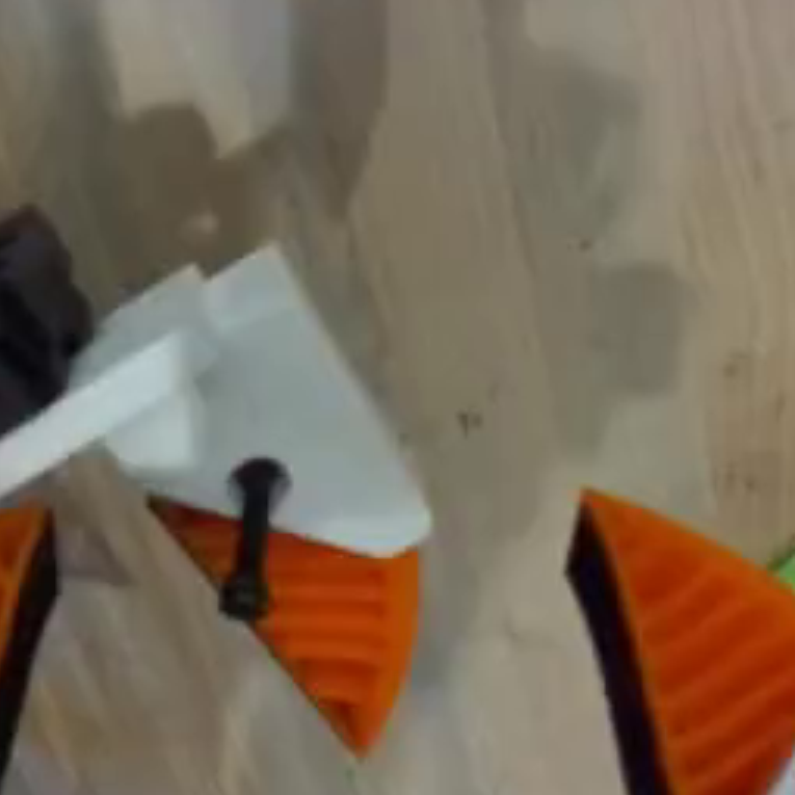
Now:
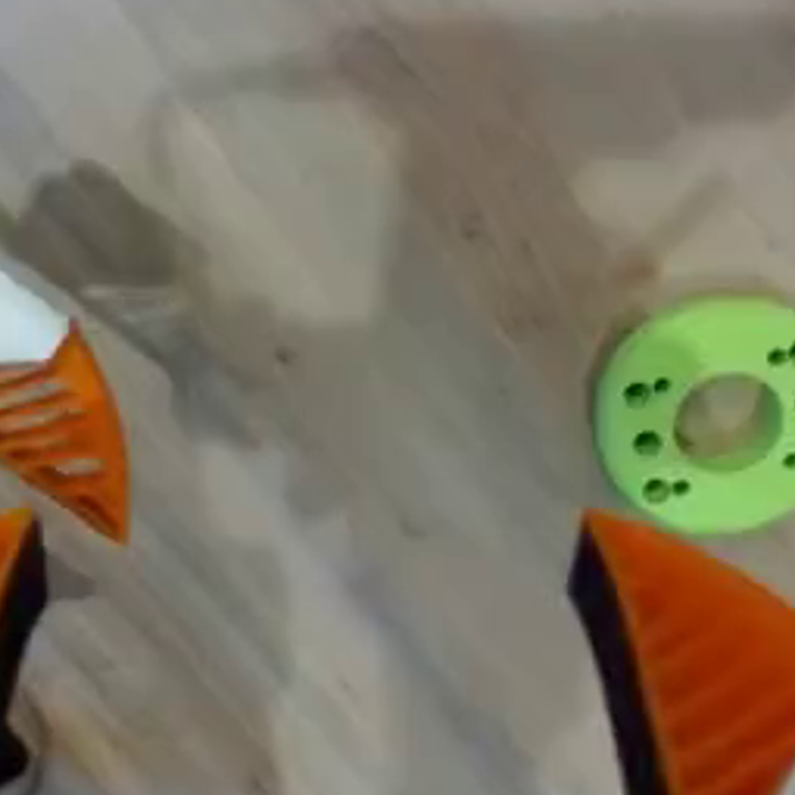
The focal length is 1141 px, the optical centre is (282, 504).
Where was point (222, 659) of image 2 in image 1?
[251, 690]
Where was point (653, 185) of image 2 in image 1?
out of view
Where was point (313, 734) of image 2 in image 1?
[313, 786]
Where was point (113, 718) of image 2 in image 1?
[104, 709]
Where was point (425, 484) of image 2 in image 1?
[551, 596]
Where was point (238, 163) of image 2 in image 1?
[521, 196]
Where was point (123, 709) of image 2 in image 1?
[118, 703]
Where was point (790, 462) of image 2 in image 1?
out of view
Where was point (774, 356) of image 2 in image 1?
out of view
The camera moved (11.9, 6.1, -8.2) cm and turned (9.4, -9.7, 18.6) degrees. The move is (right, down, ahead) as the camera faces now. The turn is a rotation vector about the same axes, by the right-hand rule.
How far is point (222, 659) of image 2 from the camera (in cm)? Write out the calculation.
Same point in image 1: (251, 690)
Lens distortion: small
Corrected for the turn = (251, 690) rotated by (-9.4, 9.7, -18.6) degrees = (541, 859)
Shift in x = 541 − 222 = 319 px
Pixels from centre = 541 − 282 = 259 px
Depth = (focal length × move right − pixels from centre × move ahead) ÷ shift = (1141 × 11.9 − 259 × (-8.2)) ÷ 319 = (13577.9 − (-2123.8)) ÷ 319 = 15701.7 ÷ 319 = 49.2 cm
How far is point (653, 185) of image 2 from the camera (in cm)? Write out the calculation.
Same point in image 1: out of view, so can't triangulate
Depth ≈ 40.7 cm
